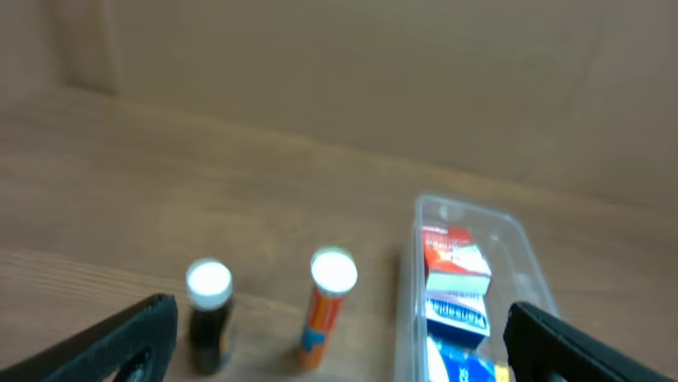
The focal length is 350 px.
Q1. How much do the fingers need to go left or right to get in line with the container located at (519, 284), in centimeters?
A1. 20.4 centimeters right to line up with the container located at (519, 284).

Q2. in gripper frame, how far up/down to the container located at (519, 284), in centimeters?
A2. The up/down move of the end effector in its own frame that lines it up with the container located at (519, 284) is 19.4 centimeters down.

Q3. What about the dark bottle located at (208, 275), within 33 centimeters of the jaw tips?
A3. yes

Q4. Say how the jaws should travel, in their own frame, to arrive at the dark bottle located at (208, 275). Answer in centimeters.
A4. Measured from the fingertips in the end effector's frame, the dark bottle located at (208, 275) lies 10.3 centimeters left, 10.4 centimeters down and 14.1 centimeters forward.

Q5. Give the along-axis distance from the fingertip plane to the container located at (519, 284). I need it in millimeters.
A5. Around 233 millimeters forward.

